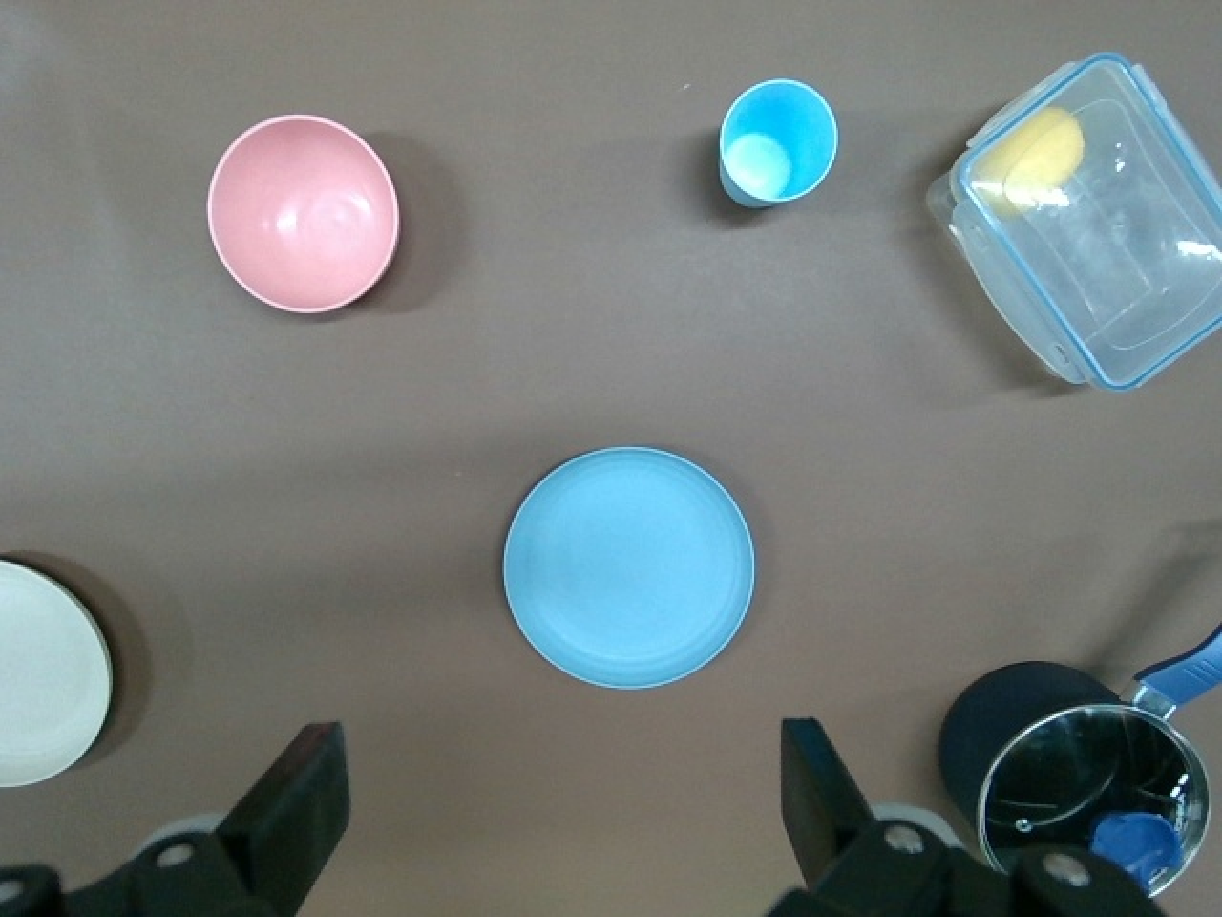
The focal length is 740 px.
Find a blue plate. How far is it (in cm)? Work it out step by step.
Location: (631, 558)
Edge pixels: (505, 568), (753, 568)
Apparent span = 753 − 505 = 248 px
True span ≈ 20.2 cm
Depth = focal length × true span ÷ apparent span = 740 × 20.2 ÷ 248 = 60.3 cm
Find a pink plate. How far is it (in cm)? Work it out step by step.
Location: (302, 205)
Edge pixels: (303, 115), (303, 312)
Apparent span = 312 − 115 = 197 px
True span ≈ 13.9 cm
Depth = focal length × true span ÷ apparent span = 740 × 13.9 ÷ 197 = 52.2 cm
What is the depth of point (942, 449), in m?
0.595
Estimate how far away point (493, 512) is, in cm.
61.0
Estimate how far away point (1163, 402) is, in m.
0.585
